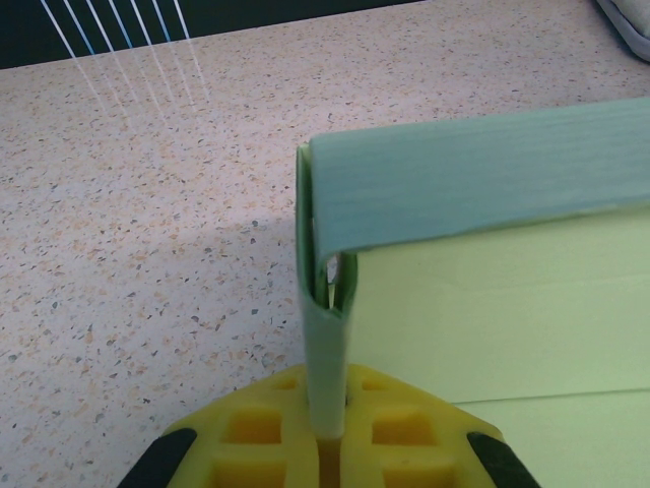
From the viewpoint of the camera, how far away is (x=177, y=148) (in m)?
0.253

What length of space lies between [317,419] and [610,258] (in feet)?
0.261

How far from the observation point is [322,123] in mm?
256

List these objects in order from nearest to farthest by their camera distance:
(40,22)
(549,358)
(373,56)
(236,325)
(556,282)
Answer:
(556,282) < (549,358) < (236,325) < (373,56) < (40,22)

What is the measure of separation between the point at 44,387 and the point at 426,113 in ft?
0.803

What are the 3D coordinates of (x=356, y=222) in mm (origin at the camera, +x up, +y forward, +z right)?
(3, 52, 4)

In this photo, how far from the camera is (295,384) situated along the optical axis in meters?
0.080

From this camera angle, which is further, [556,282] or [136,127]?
[136,127]

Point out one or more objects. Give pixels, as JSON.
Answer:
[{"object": "paper box", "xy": [497, 304]}]

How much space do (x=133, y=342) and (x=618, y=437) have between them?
177 mm

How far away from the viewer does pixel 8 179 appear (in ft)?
0.823

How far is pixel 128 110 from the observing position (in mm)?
295

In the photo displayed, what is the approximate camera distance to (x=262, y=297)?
17.2 cm

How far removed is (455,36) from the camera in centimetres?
32.3

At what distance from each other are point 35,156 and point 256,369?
233 millimetres

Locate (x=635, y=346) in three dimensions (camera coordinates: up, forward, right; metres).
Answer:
(-0.030, 0.115, 0.091)

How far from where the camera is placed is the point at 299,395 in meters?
0.073

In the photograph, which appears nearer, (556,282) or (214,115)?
(556,282)
